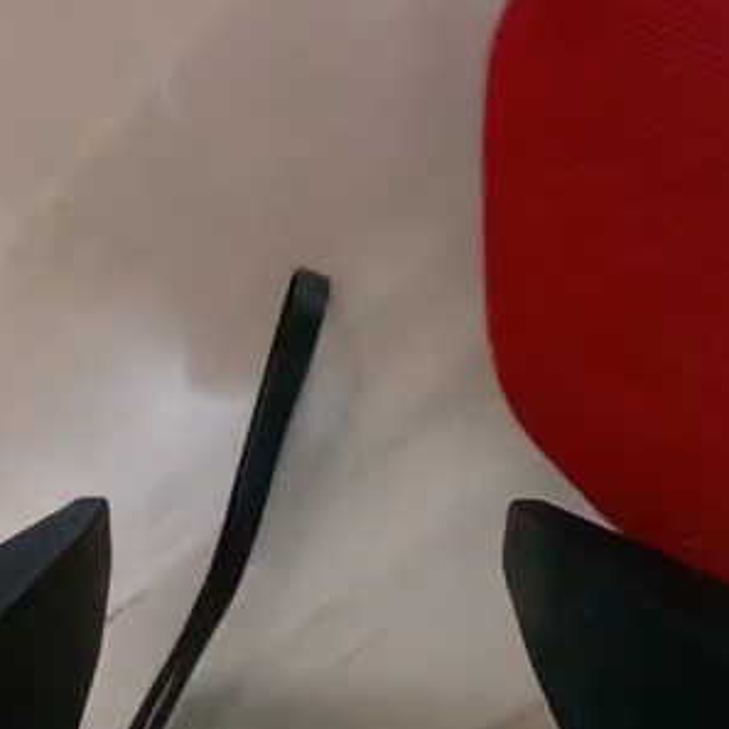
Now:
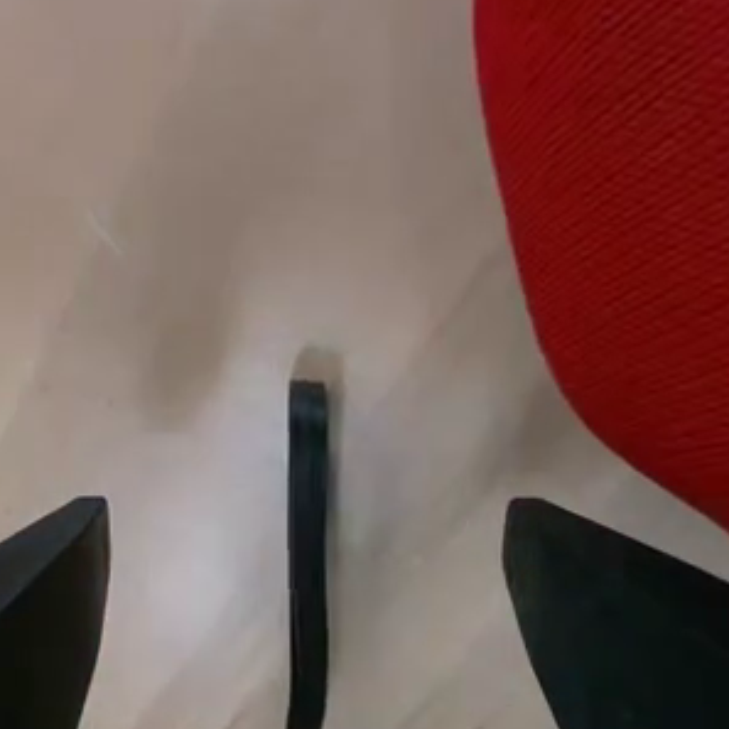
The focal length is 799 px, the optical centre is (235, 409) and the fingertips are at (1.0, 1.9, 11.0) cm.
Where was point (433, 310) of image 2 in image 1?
[436, 237]
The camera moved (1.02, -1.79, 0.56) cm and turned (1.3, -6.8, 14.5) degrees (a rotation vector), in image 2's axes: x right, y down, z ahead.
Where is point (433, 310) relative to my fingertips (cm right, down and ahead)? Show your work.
In image 1: (436, 237)
Lens distortion: small
Corrected for the turn = (436, 237) rotated by (-1.3, 6.8, -14.5) degrees = (488, 192)
Shift in y = 192 − 310 = -118 px
Pixels from centre = 192 − 409 = -217 px
Depth = (focal length × move down − pixels from centre × move ahead) / shift = (799 × (-1.79) − (-217) × 0.56) / (-118) = (-1430.21 − (-121.52)) / (-118) = -1308.69 / (-118) = 11.1 cm
Right of the camera = (x − centre x) × depth / focal length = (433 − 235) × 11.1 / 799 = 2.8 cm
Down from the camera = (y − centre y) × depth / focal length = (310 − 409) × 11.1 / 799 = -1.4 cm
From the fingertips = (right, down, depth) − fingertips = (2.8, -1.4, 11.1) − (1.0, 1.9, 11.0) = (1.8, -3.3, 0.1) cm
Between the fingers? no
